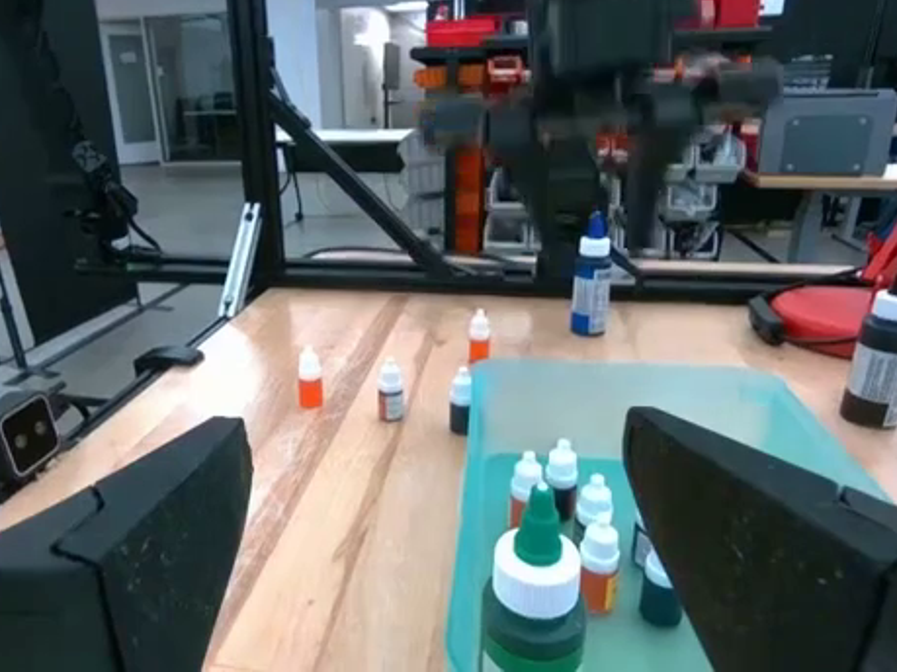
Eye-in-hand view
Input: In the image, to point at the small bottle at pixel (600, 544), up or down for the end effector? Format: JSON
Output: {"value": "down"}
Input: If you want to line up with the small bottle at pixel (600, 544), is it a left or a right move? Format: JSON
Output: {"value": "right"}
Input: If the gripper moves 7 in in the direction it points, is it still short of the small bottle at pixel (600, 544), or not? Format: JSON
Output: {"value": false}
